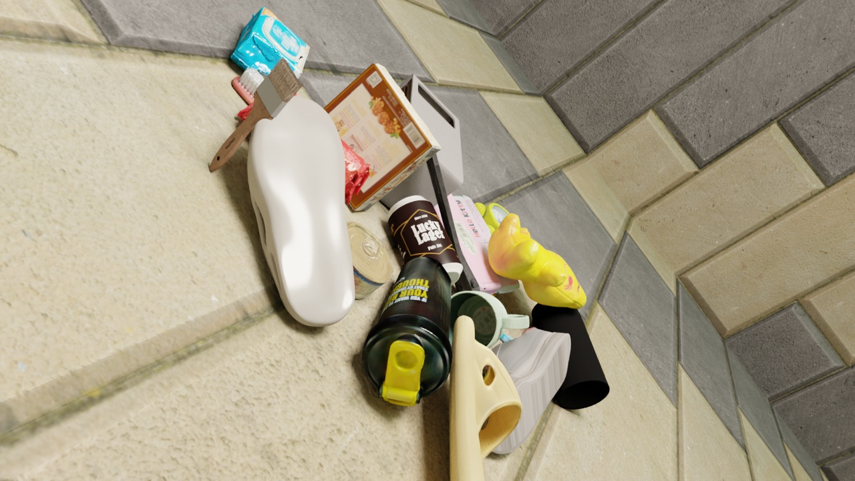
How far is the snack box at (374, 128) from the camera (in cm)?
84.1
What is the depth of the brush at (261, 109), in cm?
63.7
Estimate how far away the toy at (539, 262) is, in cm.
100.6
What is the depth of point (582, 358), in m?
1.000
